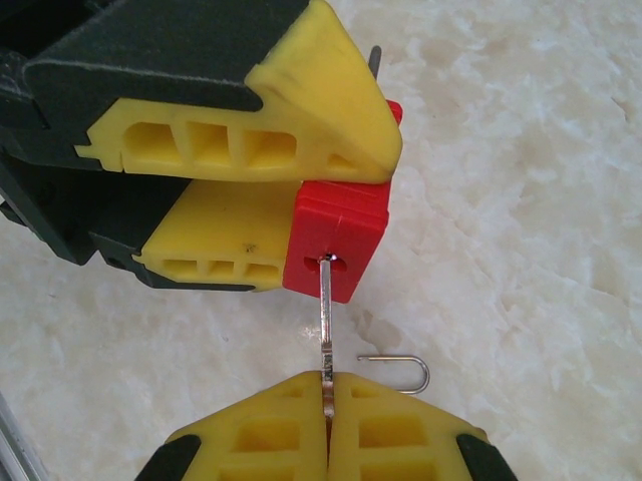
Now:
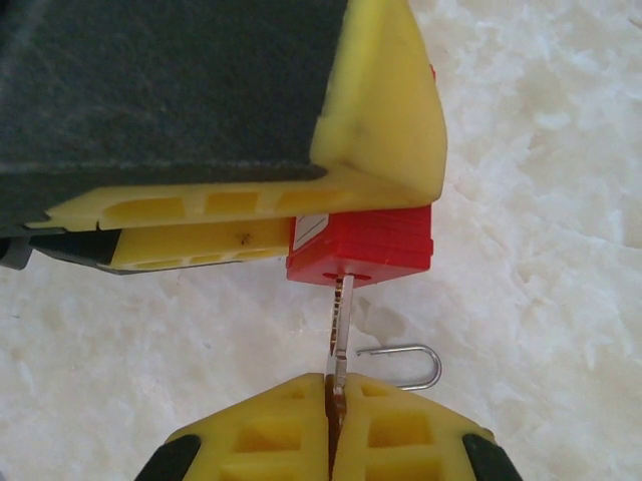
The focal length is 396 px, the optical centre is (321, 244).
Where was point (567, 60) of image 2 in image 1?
[558, 125]
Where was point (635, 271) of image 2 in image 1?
[599, 310]
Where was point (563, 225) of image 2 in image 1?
[543, 266]
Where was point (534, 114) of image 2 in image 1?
[527, 168]
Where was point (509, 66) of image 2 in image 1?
[509, 124]
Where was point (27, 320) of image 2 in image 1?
[62, 300]
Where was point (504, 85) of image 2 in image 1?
[504, 140]
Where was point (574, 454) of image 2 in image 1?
[535, 461]
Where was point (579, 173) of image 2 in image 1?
[560, 223]
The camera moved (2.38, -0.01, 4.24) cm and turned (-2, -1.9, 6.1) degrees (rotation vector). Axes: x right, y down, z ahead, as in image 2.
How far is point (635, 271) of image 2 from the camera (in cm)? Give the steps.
Same point in image 1: (599, 310)
Lens distortion: small
With the camera's turn undone = (599, 310) rotated by (2, 1.9, -6.1) degrees = (623, 266)
Disparity in x = 623 − 635 = -12 px
Pixels from centre = 623 − 321 = 302 px
Depth = (focal length × move right − pixels from centre × move ahead) ÷ disparity = (396 × 2.38 − 302 × 4.24) ÷ (-12) = (942.48 − 1280.48) ÷ (-12) = -338 ÷ (-12) = 28.2 cm
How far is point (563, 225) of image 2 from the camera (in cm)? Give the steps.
Same point in image 1: (543, 266)
Lens distortion: small
With the camera's turn undone = (543, 266) rotated by (2, 1.9, -6.1) degrees = (561, 228)
Disparity in y = 228 − 225 = 3 px, too small to triangulate
Estimated depth ≈ 28.5 cm
